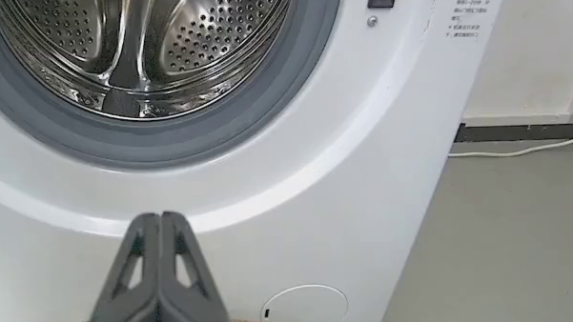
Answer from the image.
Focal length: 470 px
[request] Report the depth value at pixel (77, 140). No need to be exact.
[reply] ~44 centimetres
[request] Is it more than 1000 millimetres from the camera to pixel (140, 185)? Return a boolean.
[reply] False
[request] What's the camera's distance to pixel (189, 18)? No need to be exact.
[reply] ~75 centimetres
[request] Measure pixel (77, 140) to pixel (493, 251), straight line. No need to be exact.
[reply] ~76 centimetres
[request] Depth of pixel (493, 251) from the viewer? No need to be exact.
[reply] ~91 centimetres
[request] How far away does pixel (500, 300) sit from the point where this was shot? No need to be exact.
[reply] ~81 centimetres
